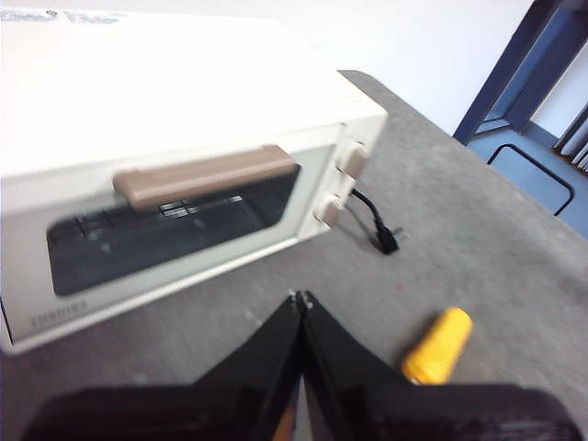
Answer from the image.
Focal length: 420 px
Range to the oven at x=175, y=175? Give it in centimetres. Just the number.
29.0
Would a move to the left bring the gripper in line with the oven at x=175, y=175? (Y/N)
Y
